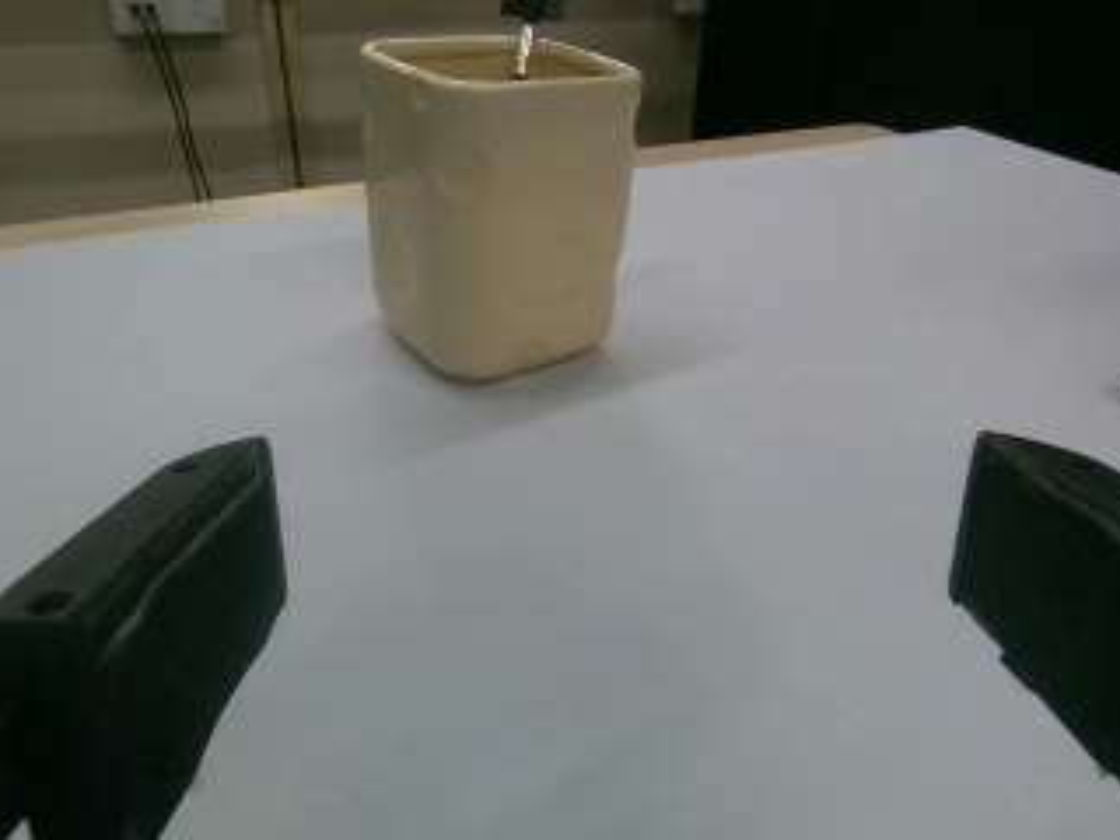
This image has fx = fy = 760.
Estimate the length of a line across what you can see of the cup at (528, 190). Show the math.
Real span ≈ 9.6 cm
Edge pixels: (365, 190), (628, 190)
Apparent span = 628 - 365 = 263 px
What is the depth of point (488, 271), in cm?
25.9
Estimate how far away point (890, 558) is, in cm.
22.9
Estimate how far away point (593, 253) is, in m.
0.280
